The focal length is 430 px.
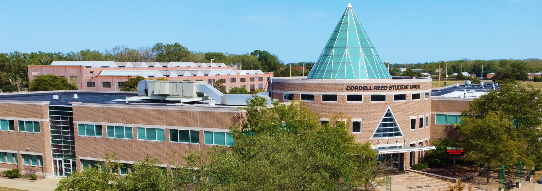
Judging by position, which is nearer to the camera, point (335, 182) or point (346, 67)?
point (335, 182)

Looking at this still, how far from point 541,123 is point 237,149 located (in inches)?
1219

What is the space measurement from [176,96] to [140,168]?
21.8m

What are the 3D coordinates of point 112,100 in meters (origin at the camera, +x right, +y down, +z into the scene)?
(-17.84, 0.62, 48.09)

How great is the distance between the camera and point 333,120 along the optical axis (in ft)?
132

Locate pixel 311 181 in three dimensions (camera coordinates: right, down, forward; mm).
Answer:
(2075, 4447, 21936)

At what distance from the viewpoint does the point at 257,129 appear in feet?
106

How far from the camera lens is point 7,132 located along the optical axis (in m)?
44.1

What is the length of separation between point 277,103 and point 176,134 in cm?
967

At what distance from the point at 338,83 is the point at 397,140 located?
28.4 ft

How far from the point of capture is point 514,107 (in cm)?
4109

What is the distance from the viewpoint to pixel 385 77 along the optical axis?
4760 centimetres

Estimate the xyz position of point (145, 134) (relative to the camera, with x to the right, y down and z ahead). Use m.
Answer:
(-11.44, 3.54, 38.80)

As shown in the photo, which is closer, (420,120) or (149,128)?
(149,128)

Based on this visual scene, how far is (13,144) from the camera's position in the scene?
4401 centimetres

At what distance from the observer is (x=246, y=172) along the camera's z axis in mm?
20894

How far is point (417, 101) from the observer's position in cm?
4451

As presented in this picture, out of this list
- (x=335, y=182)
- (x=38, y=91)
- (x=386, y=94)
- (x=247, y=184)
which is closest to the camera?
(x=247, y=184)

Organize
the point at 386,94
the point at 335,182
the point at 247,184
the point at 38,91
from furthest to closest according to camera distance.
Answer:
the point at 38,91 → the point at 386,94 → the point at 335,182 → the point at 247,184

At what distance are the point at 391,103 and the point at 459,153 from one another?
8.12 meters

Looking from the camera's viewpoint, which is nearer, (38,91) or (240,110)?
(240,110)

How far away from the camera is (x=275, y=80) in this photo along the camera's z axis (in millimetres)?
46561

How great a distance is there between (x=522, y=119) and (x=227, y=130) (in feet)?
94.0
